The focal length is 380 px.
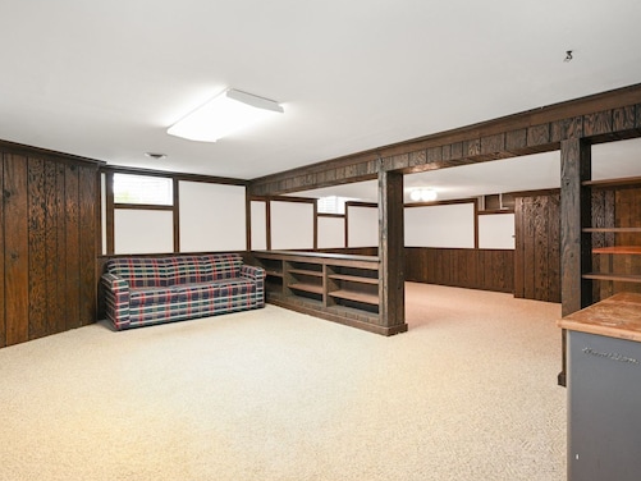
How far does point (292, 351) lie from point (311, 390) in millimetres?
965

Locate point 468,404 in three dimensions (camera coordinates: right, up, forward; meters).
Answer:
(0.98, -1.08, 2.44)

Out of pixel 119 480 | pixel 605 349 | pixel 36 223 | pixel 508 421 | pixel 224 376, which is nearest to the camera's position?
pixel 605 349

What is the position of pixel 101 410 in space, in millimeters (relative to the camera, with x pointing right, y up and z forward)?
(-1404, -1094, 2570)

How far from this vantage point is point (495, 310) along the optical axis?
5.48 metres

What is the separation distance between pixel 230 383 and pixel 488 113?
113 inches

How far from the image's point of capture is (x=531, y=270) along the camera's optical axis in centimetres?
626

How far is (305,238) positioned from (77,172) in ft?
13.2

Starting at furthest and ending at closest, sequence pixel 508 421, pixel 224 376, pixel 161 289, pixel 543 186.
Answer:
1. pixel 543 186
2. pixel 161 289
3. pixel 224 376
4. pixel 508 421

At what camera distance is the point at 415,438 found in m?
2.08

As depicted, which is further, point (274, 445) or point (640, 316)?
point (274, 445)

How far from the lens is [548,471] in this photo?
176 centimetres

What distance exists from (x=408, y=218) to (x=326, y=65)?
24.7 feet

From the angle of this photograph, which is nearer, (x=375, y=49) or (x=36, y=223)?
(x=375, y=49)

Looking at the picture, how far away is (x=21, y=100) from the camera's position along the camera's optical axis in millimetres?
2701

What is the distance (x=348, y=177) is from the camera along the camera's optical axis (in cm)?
460

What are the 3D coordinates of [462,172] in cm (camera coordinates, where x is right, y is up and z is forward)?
(191, 92, 490)

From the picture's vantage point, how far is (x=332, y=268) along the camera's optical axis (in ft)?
17.1

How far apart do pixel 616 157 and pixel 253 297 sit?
490 centimetres

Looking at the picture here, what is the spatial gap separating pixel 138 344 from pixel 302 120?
2.84m

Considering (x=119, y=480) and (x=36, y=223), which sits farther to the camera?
(x=36, y=223)

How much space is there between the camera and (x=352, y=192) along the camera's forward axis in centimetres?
733

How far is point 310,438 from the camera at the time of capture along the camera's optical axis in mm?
2137
